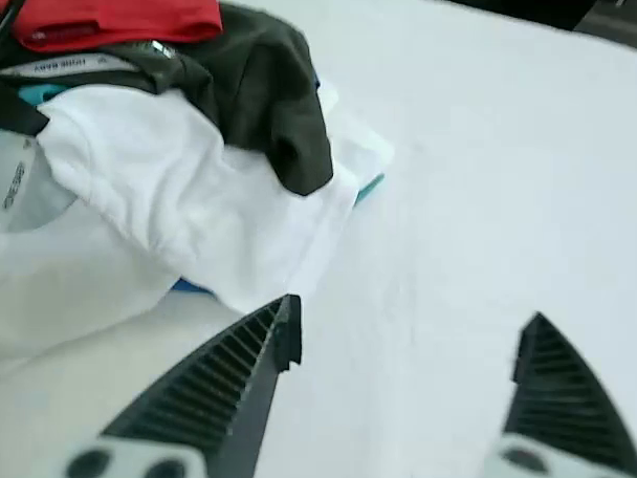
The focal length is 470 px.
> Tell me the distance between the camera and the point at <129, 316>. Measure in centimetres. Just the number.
27.7
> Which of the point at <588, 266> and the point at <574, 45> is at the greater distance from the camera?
point at <574, 45>
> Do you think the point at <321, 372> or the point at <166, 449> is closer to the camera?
point at <166, 449>
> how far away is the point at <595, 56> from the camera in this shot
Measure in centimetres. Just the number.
44.3
